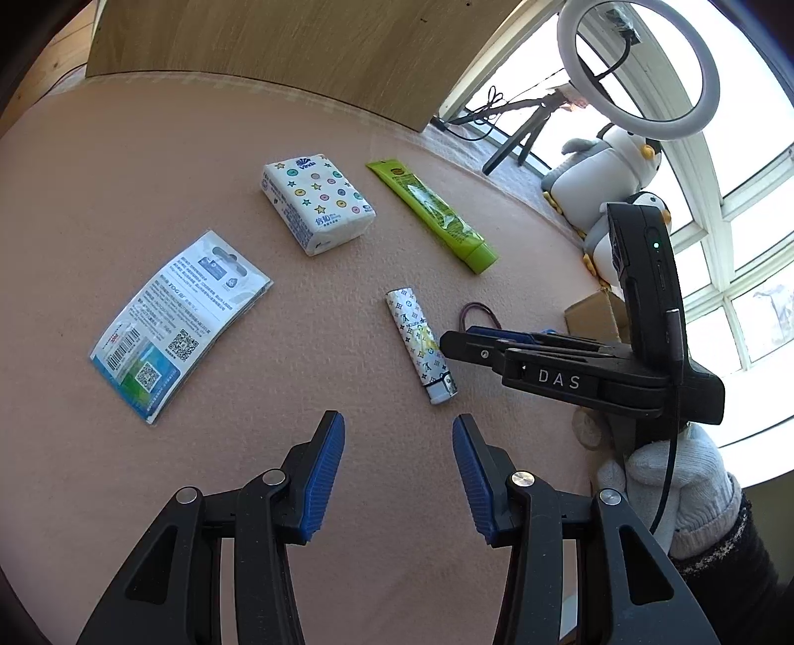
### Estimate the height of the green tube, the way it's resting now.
I'd say 22 mm.

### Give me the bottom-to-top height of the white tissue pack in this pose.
I'd say 29 mm.

